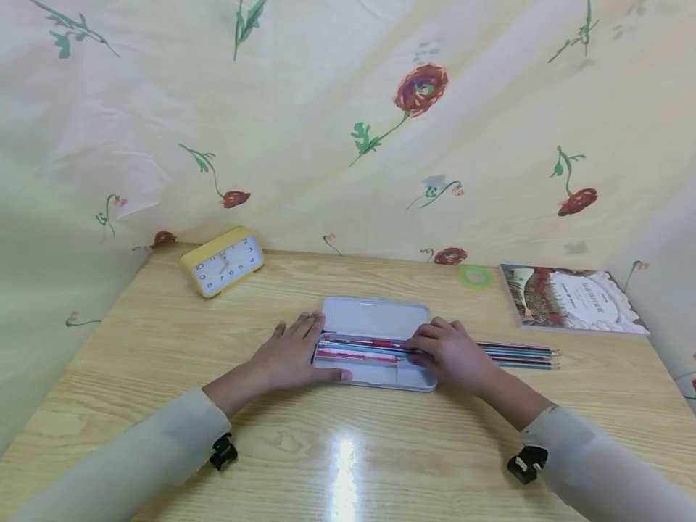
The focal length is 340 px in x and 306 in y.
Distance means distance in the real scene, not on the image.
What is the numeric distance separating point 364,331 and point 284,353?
0.526 ft

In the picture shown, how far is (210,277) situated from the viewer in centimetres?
65.2

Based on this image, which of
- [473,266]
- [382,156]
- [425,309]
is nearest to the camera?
[382,156]

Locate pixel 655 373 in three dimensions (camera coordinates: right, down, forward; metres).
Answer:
(0.519, 0.210, 0.581)

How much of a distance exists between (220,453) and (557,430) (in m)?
0.40

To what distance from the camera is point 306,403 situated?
0.53m

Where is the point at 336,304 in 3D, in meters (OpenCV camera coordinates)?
(-0.022, 0.092, 0.655)

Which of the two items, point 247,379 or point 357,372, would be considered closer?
point 247,379

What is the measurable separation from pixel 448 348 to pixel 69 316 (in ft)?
1.92

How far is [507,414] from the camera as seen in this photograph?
1.442ft

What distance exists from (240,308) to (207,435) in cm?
29.7

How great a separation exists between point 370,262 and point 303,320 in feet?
0.73

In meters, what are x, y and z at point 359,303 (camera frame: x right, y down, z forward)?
(0.021, 0.091, 0.654)

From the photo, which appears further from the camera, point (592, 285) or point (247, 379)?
point (592, 285)

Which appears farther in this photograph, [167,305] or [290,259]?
[290,259]

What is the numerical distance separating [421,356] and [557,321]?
27.8 centimetres

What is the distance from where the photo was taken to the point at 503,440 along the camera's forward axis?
500 millimetres

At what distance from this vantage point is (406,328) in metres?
0.61

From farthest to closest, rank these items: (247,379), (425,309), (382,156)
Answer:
(425,309) → (382,156) → (247,379)

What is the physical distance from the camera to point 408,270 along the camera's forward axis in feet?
2.41

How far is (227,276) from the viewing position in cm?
68.0

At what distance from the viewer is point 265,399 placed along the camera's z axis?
0.54 m

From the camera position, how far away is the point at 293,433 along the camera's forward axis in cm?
49.8
